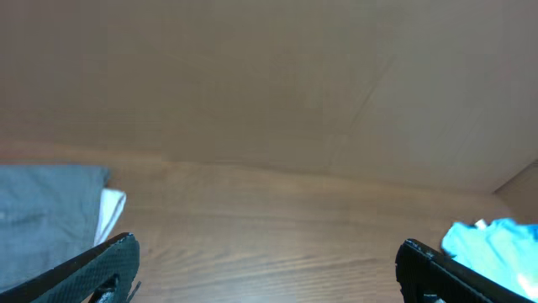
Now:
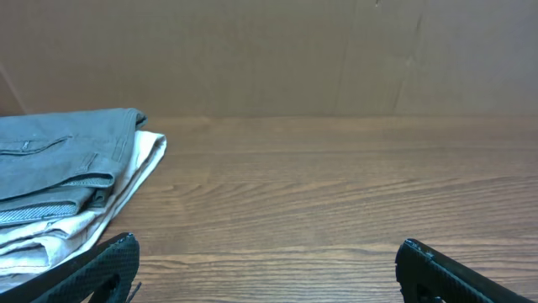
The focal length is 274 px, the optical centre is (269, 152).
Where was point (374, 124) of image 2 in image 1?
[304, 184]
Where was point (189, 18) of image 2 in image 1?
[158, 88]
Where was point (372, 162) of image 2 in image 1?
[288, 234]
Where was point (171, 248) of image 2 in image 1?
out of view
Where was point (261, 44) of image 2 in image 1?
[220, 115]
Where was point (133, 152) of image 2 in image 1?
[98, 221]
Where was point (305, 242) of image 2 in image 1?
out of view
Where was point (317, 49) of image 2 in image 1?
[268, 125]
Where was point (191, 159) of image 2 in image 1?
[145, 216]
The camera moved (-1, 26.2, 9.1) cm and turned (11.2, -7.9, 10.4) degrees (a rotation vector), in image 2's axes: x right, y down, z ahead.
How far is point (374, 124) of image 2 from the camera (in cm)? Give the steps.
Match in image 1: (304, 184)
Lens distortion: small
Without the rotation = (304, 184) rotated by (-11.2, 7.9, -10.4) degrees = (356, 231)
Disparity in y = 231 - 124 = 107 px
Pixels from centre = 231 - 152 = 79 px
Depth = (focal length * move down - pixels from centre * move ahead) / disparity = (274 * 26.2 - 79 * 9.1) / 107 = (7178.8 - 718.9) / 107 = 6459.9 / 107 = 60.4 cm
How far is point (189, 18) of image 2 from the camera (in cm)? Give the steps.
Match in image 1: (158, 88)
Lens distortion: small
Without the rotation = (158, 88) rotated by (-11.2, 7.9, -10.4) degrees = (197, 160)
Disparity in y = 160 - 18 = 142 px
Pixels from centre = 160 - 152 = 8 px
Depth = (focal length * move down - pixels from centre * move ahead) / disparity = (274 * 26.2 - 8 * 9.1) / 142 = (7178.8 - 72.8) / 142 = 7106 / 142 = 50.0 cm
